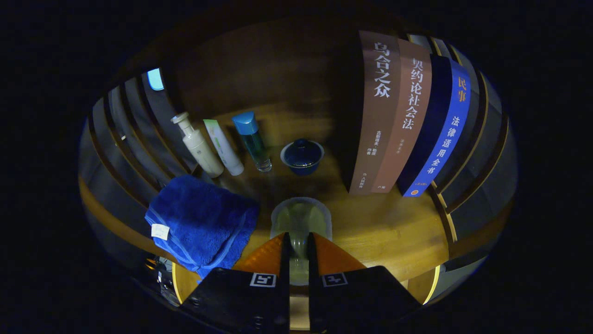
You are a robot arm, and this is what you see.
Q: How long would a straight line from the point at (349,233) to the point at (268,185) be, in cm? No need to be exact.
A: 17
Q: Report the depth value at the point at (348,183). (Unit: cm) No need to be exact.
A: 26
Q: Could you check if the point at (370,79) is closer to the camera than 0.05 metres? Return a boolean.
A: False
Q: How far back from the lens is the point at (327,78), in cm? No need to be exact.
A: 22
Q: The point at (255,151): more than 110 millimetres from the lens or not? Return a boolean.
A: True
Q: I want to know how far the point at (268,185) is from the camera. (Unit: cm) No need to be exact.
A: 28
